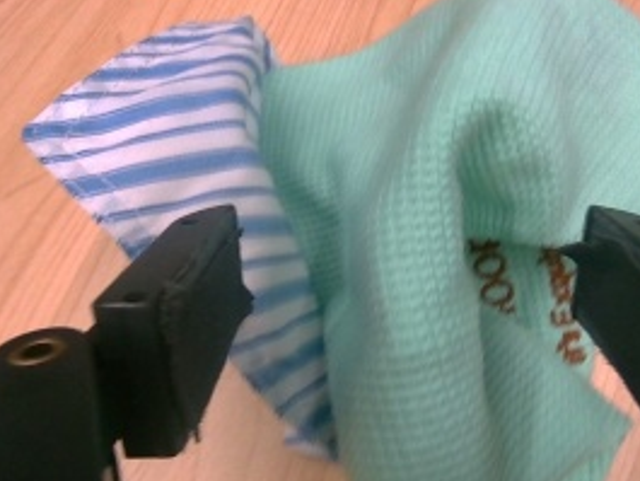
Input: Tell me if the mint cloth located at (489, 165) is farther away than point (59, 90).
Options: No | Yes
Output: No
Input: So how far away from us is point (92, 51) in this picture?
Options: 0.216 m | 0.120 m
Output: 0.216 m
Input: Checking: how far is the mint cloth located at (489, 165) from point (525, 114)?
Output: 0.014 m
